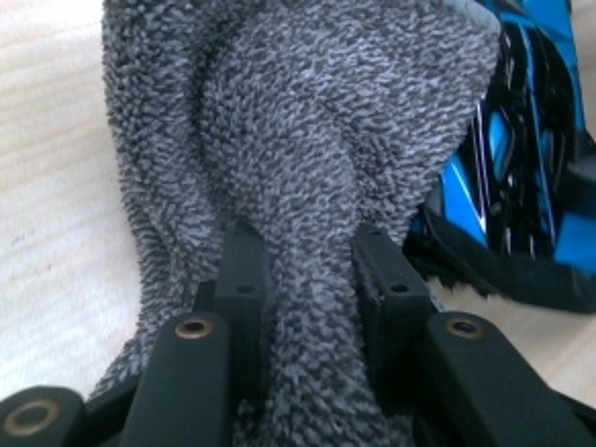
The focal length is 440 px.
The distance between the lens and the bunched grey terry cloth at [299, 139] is 9 centimeters.
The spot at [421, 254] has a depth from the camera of 12 centimeters.
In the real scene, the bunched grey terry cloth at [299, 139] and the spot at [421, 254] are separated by 5 centimeters, point to point.
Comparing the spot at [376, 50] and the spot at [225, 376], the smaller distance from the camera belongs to the spot at [225, 376].
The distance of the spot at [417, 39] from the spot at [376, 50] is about 1 centimeter.
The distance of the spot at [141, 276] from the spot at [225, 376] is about 7 centimeters.
